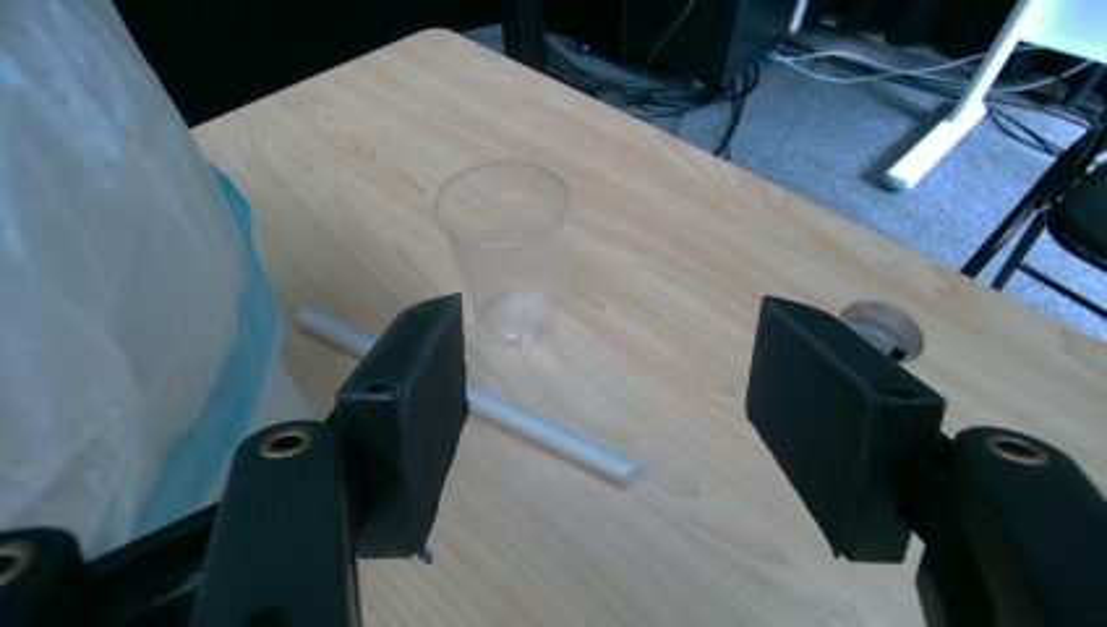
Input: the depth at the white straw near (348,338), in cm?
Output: 35.7 centimetres.
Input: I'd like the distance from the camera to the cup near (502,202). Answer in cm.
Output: 32.8 centimetres.
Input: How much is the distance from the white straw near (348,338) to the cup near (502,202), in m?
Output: 0.131 metres.
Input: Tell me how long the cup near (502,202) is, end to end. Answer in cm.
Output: 10.3 centimetres.
